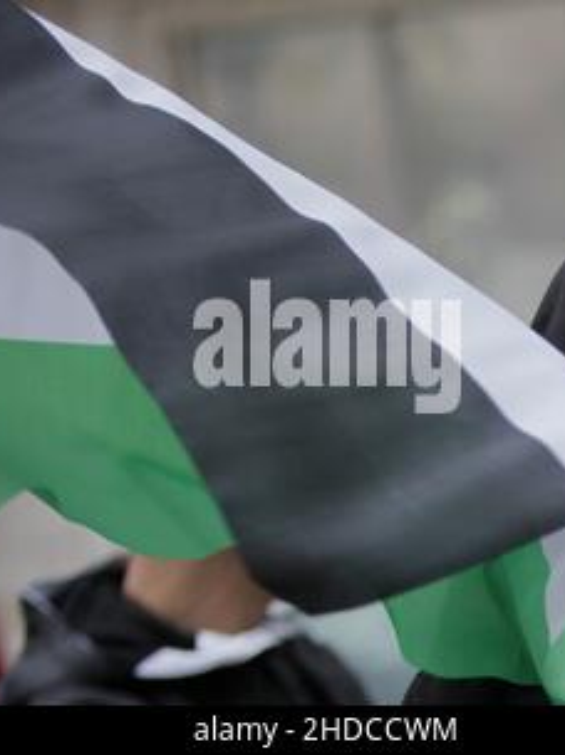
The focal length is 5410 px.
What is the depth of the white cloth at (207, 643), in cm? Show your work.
Opposite edges: (143, 679), (301, 615)
Actual span ≈ 25.4 cm
Apparent span = √((301 - 143)² + (679 - 615)²) = 170 px
Depth = focal length × actual span / apparent span = 5410 × 25.4 / 170 = 808.3 cm
